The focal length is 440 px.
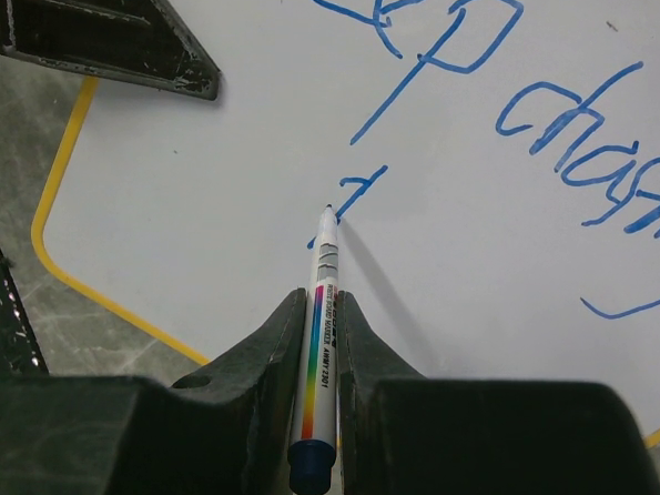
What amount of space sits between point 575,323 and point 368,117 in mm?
143

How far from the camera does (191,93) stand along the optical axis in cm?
19.0

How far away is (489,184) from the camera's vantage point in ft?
0.63

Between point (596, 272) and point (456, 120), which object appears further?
point (596, 272)

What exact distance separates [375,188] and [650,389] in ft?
0.60

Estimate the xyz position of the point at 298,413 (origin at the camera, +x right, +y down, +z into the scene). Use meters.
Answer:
(-0.007, 0.037, 0.097)

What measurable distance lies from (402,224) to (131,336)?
8.66 inches

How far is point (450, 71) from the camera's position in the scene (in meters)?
0.17

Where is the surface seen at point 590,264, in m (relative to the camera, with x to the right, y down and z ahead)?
(0.122, 0.008, 0.201)

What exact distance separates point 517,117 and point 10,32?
20.7 cm

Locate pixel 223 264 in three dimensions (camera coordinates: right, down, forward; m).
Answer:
(-0.055, 0.009, 0.229)

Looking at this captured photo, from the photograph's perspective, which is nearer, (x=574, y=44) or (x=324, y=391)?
(x=324, y=391)

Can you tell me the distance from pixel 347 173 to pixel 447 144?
0.148 feet

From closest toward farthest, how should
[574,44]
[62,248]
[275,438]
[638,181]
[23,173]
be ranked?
[275,438] → [574,44] → [638,181] → [62,248] → [23,173]

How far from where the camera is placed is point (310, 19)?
0.562 feet

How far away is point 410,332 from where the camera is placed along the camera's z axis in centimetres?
22.9

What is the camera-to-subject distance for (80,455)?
0.03m

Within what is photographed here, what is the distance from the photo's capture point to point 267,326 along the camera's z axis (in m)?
0.11

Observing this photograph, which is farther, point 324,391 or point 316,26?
point 316,26

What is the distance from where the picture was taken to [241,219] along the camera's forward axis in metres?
0.22

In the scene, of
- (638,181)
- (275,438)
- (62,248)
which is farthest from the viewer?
(62,248)

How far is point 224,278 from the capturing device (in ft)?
0.76
